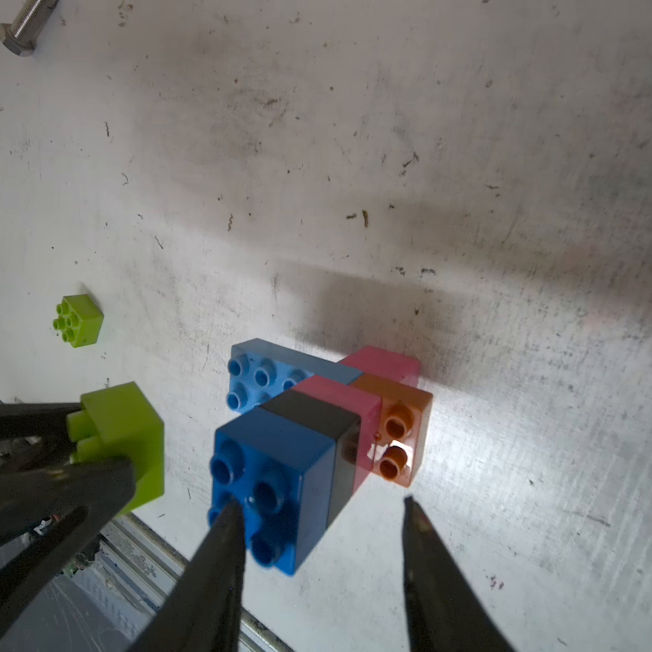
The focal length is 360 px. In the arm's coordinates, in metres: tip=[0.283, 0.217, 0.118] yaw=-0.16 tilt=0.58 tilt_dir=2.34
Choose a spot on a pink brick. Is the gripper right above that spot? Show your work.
Pink brick: at (381, 363)
Going straight down, the gripper lands at: (388, 442)
Error right in the image ≈ -0.017 m
Error up in the image ≈ 0.019 m
Image right, in the arm's axes = (cos(yaw), sin(yaw)) = (cos(-0.16), sin(-0.16)) = (0.987, -0.159)
Image up, in the arm's axes = (-sin(yaw), cos(yaw)) = (0.159, 0.987)
Move = error right × image right + error up × image up = -0.017 × (0.987, -0.159) + 0.019 × (0.159, 0.987) = (-0.014, 0.021) m
New position = tip + move = (0.283, 0.217) + (-0.014, 0.021) = (0.269, 0.238) m
Distance to move = √((-0.014)² + 0.021²) = 0.025 m
Lined up (within 0.02 m)? 0.025 ≥ 0.02, so no
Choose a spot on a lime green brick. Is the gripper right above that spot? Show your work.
Lime green brick: at (77, 324)
Going straight down, the gripper lands at: (388, 442)
Error right in the image ≈ -0.285 m
Error up in the image ≈ 0.018 m
Image right, in the arm's axes = (cos(yaw), sin(yaw)) = (cos(-0.16), sin(-0.16)) = (0.987, -0.159)
Image up, in the arm's axes = (-sin(yaw), cos(yaw)) = (0.159, 0.987)
Move = error right × image right + error up × image up = -0.285 × (0.987, -0.159) + 0.018 × (0.159, 0.987) = (-0.278, 0.063) m
New position = tip + move = (0.283, 0.217) + (-0.278, 0.063) = (0.005, 0.280) m
Distance to move = √((-0.278)² + 0.063²) = 0.285 m
Lined up (within 0.02 m)? 0.285 ≥ 0.02, so no
